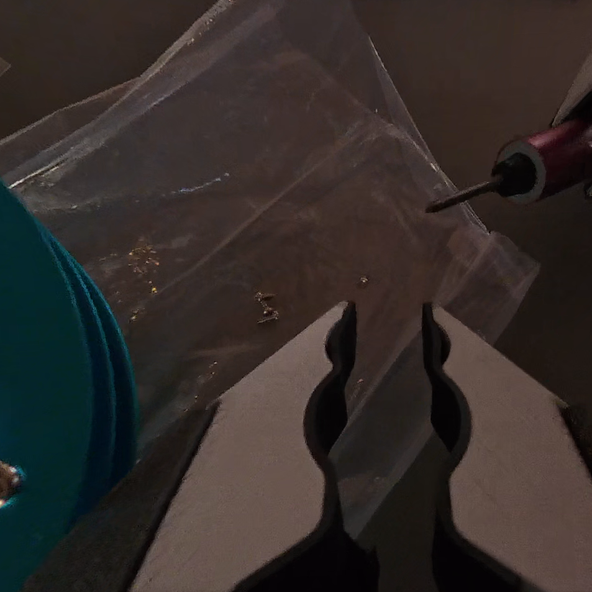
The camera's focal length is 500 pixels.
The range from the camera to the spot at pixel (496, 263) is 7 inches.
Comparing how far the spot at pixel (465, 332) and the spot at pixel (528, 346) are from the camera, the nearer is the spot at pixel (465, 332).
In camera coordinates, the spot at pixel (30, 174) has a depth of 7 inches.
The picture puts the spot at pixel (38, 67) at a depth of 8 inches.
The camera sees the spot at pixel (77, 446) at a depth of 3 inches.
The vector from the spot at pixel (465, 332) to the spot at pixel (30, 174) has a length of 5 inches.
